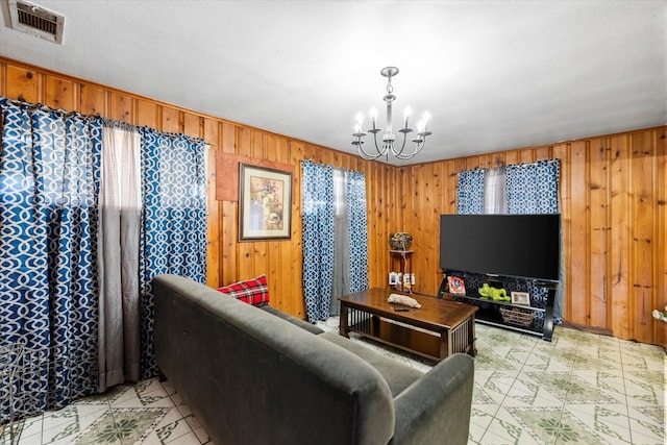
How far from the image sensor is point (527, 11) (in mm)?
1428

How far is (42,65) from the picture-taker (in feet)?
6.40

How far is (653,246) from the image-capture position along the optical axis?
3.07m

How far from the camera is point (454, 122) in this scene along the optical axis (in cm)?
294

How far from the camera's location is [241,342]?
1.23m

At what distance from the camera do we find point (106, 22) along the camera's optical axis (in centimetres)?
153

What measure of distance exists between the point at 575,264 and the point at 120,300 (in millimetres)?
4832

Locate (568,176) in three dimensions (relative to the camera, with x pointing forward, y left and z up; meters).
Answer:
(3.58, -2.96, 0.58)

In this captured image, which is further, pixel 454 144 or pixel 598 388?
pixel 454 144

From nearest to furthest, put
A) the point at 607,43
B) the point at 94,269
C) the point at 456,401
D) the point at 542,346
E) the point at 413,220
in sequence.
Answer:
the point at 456,401 < the point at 607,43 < the point at 94,269 < the point at 542,346 < the point at 413,220

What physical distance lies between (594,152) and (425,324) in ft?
9.99

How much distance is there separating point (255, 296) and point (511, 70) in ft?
9.17

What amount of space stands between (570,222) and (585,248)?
347 millimetres

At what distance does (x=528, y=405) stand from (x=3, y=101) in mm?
4098

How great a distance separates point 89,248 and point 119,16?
1.55 metres

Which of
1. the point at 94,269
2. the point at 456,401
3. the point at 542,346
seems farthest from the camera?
the point at 542,346

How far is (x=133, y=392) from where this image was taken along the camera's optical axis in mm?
2170

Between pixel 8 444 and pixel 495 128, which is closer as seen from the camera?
pixel 8 444

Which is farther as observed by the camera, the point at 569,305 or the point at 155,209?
the point at 569,305

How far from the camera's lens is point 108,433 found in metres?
1.75

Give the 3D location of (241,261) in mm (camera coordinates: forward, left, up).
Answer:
(3064, 992, -415)

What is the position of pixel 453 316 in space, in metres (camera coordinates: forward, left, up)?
(2.58, -1.09, -0.85)

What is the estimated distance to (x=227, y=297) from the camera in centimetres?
161
